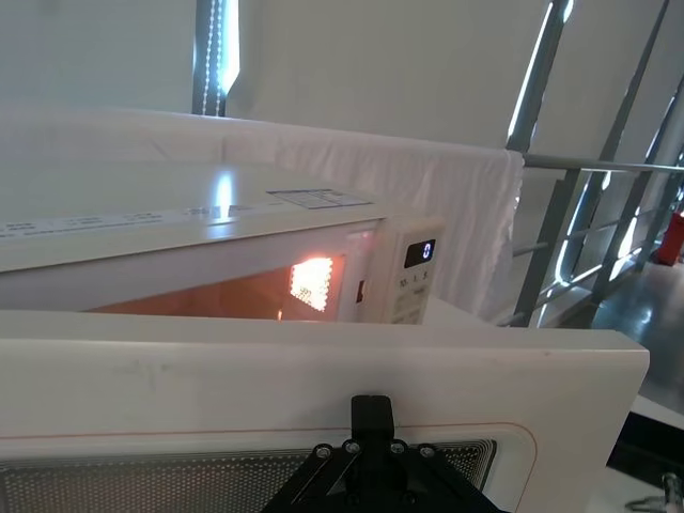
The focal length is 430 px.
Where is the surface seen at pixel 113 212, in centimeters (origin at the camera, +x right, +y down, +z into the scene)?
(-15.6, -3.0, 28.3)

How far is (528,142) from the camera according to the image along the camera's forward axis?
5.880 feet

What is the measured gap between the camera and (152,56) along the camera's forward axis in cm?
71.2

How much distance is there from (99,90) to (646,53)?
2.997 meters

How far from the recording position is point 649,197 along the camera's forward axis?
3.433 m

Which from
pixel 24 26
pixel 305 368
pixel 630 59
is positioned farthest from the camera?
pixel 630 59

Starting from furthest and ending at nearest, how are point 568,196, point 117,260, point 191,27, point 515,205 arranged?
point 568,196
point 515,205
point 191,27
point 117,260

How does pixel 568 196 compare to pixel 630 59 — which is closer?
pixel 568 196

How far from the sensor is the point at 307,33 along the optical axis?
3.019 feet

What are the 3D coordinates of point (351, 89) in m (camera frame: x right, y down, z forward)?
(0.013, -0.420, 1.063)

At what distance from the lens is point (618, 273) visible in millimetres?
3480

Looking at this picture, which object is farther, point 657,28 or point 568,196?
point 657,28

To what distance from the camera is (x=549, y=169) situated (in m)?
1.558

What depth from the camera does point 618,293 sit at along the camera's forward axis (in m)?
3.413

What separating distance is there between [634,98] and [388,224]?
118.69 inches

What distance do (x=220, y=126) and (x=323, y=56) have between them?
0.486m

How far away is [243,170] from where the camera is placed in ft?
1.746

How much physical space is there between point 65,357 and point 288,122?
2.885 feet

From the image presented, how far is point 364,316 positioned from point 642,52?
298.1 centimetres

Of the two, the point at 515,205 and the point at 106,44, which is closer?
the point at 106,44

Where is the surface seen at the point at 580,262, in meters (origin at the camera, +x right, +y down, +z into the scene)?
(1.631, 0.043, 2.922)

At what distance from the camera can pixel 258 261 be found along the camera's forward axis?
0.293m

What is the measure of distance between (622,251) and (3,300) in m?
4.038
